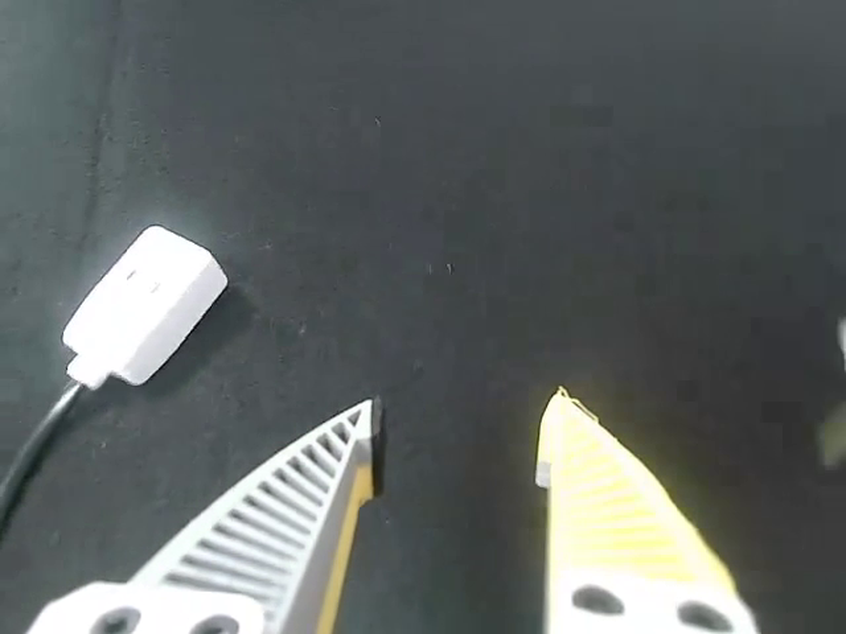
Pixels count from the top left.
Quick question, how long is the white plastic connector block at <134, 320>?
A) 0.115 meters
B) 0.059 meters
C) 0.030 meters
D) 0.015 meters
B)
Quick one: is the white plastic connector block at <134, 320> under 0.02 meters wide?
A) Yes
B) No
B)
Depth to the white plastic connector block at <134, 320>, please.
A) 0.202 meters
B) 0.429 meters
A)
